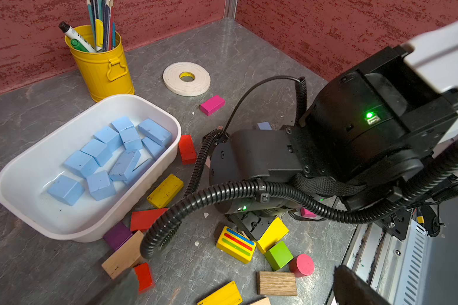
In an unmirrored copy of the camera image, which side of the red block at <144, 218> would the blue cube at <67, 190> appear on: left or right? left
Wedging a spacer between the red block at <144, 218> and the blue cube at <67, 190>, should it be placed just left or right of the red block at <144, 218> in the image? left
To find the white tub at <81, 222> in a copy of this photo flipped top-to-bottom, should you look on the left or right? left
Suppose the picture is shown in a mirror. Does the white tub at <81, 222> then appear on the right? yes
